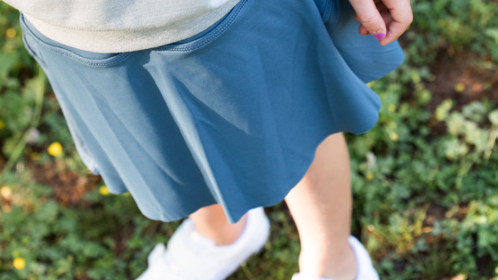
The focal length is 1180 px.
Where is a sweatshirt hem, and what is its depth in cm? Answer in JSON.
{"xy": [157, 37], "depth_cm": 100.6}
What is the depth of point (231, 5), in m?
1.022
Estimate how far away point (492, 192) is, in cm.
141.9
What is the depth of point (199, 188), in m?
1.184
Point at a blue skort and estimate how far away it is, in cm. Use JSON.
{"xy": [225, 90], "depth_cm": 105.7}
